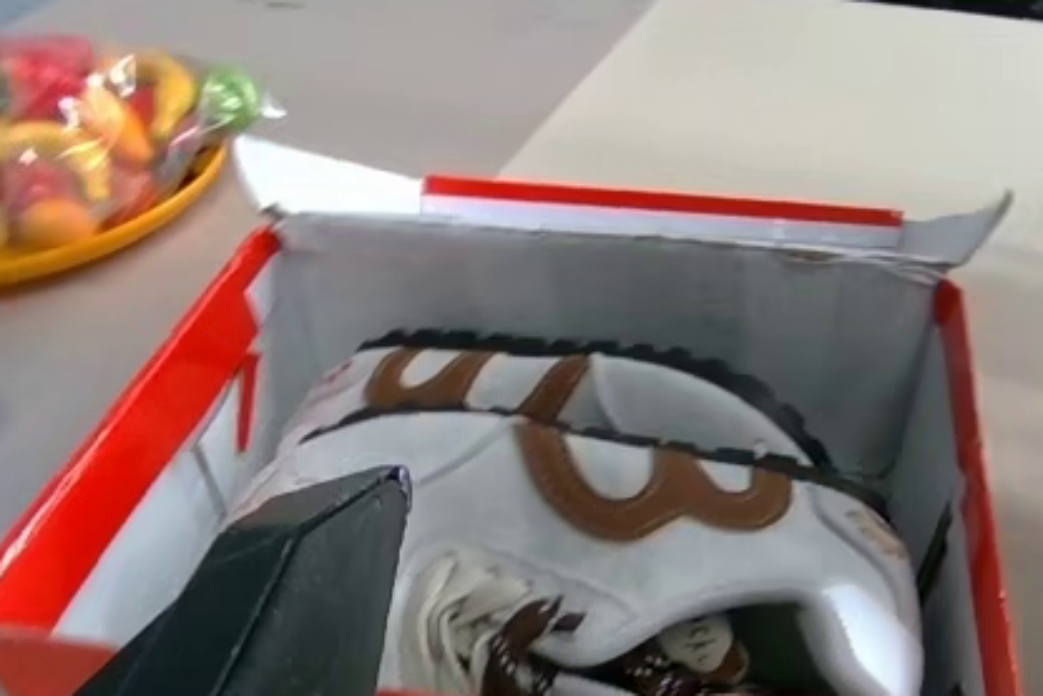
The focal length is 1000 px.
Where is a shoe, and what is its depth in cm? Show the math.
Pixel: (591, 388)
Endpoints: (314, 387), (779, 404)
Apparent size = √((779 - 314)² + (404 - 387)²) = 465 px
Actual size ≈ 12.6 cm
Depth = focal length · actual size / apparent size = 1000 · 12.6 / 465 = 27.1 cm
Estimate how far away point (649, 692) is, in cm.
19.7
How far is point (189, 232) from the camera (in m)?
0.440
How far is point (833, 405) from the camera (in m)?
0.293
